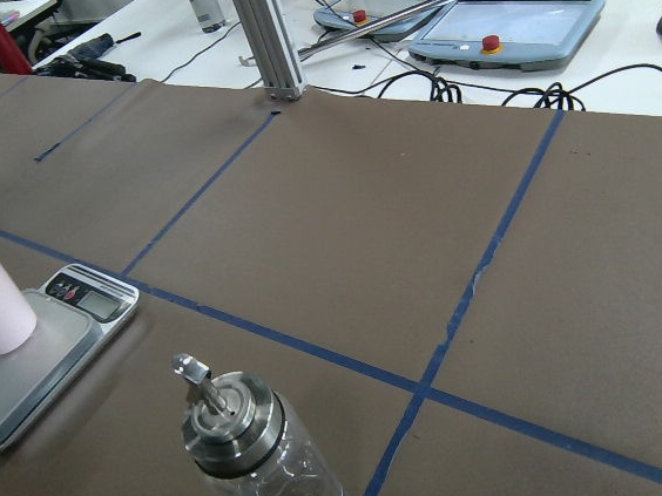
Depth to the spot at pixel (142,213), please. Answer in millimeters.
Somewhere near 734 millimeters.

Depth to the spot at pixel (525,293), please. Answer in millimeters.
Somewhere near 482 millimeters.

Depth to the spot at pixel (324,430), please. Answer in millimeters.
Somewhere near 443 millimeters.

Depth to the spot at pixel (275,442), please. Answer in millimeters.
Somewhere near 280 millimeters.

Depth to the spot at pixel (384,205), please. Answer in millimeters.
Somewhere near 613 millimeters.

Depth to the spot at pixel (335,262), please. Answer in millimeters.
Somewhere near 572 millimeters.

